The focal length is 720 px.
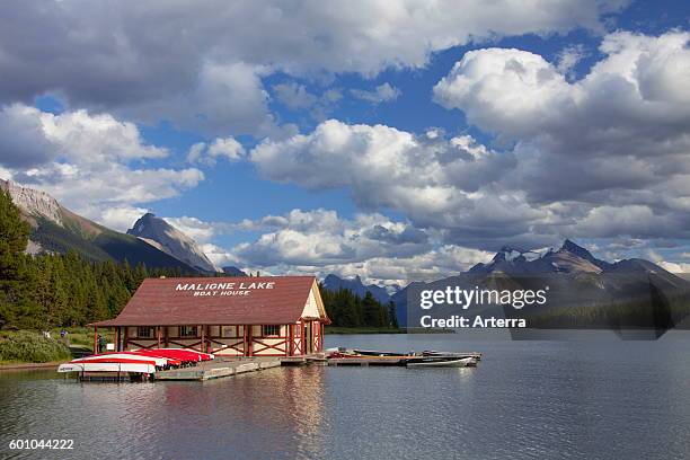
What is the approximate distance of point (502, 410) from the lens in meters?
36.9

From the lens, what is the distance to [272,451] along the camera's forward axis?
26.2 m

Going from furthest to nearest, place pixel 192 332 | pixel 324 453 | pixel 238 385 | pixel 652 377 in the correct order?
pixel 192 332 → pixel 652 377 → pixel 238 385 → pixel 324 453

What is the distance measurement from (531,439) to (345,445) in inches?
307

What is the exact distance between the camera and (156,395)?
41906 millimetres

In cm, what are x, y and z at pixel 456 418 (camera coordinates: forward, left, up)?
(3425, -527, -896)

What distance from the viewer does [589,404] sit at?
40.0 meters

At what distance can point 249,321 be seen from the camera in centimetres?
6391

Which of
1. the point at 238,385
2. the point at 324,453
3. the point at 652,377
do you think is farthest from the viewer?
the point at 652,377

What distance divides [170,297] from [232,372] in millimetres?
19007

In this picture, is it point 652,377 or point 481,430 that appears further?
point 652,377

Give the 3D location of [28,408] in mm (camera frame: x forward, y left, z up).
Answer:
(36094, 15806, -8931)

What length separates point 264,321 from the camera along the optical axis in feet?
208

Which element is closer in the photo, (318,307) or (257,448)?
(257,448)

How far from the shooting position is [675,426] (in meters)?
32.7

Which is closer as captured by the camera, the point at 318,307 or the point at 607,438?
the point at 607,438

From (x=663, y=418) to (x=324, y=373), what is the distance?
90.1 feet

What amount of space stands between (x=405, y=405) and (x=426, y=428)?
733 cm

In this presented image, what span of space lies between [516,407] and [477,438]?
31.1 ft

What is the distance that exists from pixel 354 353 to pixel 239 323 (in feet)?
42.2

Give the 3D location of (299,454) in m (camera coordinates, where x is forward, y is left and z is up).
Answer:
(25.86, 1.64, -8.05)

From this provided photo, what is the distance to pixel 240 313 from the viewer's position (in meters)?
65.6

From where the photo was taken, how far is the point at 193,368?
5497 centimetres
